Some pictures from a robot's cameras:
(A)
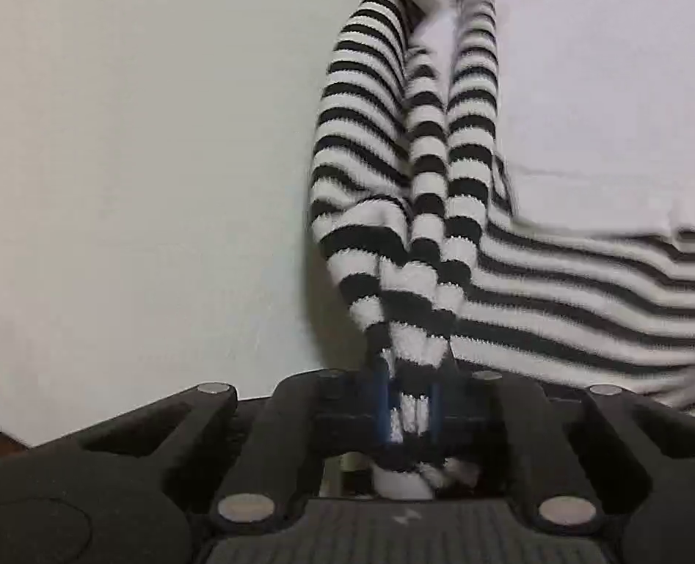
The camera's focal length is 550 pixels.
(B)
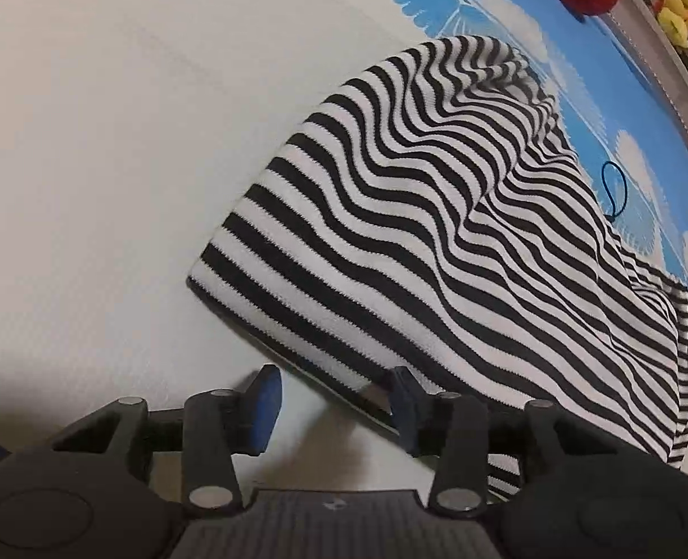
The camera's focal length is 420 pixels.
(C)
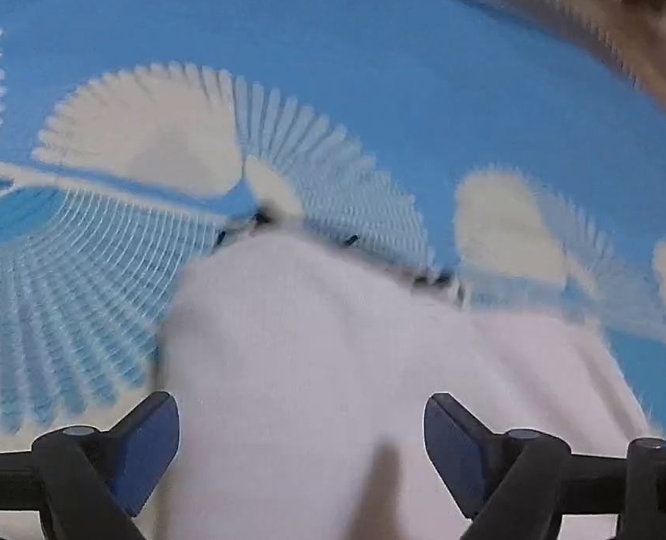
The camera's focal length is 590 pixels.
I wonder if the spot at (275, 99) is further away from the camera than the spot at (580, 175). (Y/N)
N

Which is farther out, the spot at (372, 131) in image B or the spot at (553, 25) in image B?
the spot at (553, 25) in image B

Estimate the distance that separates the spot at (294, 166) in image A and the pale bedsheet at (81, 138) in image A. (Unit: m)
0.086 metres

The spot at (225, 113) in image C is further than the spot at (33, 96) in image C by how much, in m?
0.076 metres

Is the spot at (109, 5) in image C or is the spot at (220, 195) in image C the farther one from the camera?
the spot at (109, 5) in image C

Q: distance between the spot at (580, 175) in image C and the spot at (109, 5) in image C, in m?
0.531 metres

